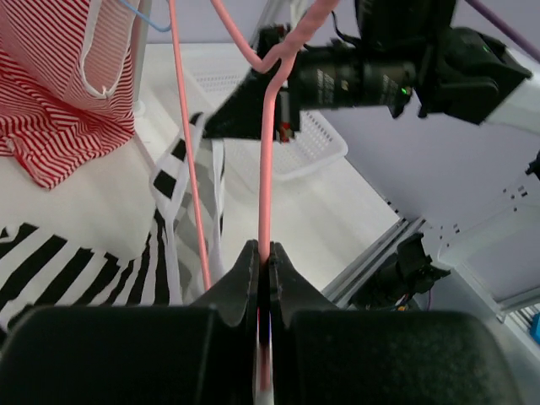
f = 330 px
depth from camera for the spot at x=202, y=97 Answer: That's 0.620 meters.
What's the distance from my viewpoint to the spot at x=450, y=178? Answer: Looks like 0.817 meters.
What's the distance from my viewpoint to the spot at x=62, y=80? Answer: 0.453 meters from the camera.
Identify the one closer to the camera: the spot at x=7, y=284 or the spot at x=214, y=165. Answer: The spot at x=214, y=165 is nearer.
